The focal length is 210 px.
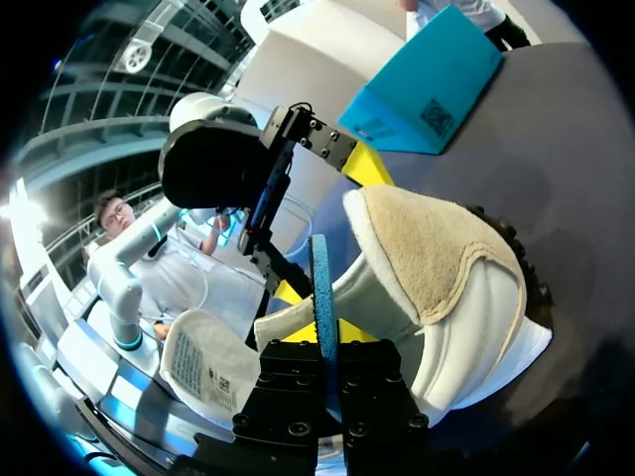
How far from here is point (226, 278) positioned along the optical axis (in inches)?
33.51

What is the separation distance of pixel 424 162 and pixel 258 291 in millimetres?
847

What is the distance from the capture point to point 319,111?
1473 mm

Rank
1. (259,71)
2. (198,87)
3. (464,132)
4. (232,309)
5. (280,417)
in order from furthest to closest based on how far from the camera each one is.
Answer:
(198,87) → (259,71) → (232,309) → (464,132) → (280,417)

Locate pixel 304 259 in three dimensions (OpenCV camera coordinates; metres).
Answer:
(-0.080, 0.045, 0.610)

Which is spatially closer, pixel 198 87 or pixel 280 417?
pixel 280 417

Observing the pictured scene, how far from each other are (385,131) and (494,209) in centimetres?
26.3

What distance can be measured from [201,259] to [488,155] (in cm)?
104.9

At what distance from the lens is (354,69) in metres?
1.124

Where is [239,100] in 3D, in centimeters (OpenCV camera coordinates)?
(-83.4, -130.5, 143.8)

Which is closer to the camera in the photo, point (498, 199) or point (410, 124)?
point (498, 199)

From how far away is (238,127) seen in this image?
134mm

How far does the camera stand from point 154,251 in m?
0.695

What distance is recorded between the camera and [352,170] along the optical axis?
10.4cm

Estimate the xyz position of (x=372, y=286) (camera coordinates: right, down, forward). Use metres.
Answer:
(0.023, 0.024, 0.115)

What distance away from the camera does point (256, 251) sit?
17.1cm

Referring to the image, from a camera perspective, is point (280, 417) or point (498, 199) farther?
point (498, 199)

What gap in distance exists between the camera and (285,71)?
1215mm

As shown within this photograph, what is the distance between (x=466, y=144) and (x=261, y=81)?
1.821 metres

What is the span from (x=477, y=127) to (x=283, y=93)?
67.73 inches

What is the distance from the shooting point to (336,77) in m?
1.206

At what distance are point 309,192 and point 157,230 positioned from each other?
5.051 feet

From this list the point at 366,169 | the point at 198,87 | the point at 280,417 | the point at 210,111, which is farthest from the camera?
the point at 198,87
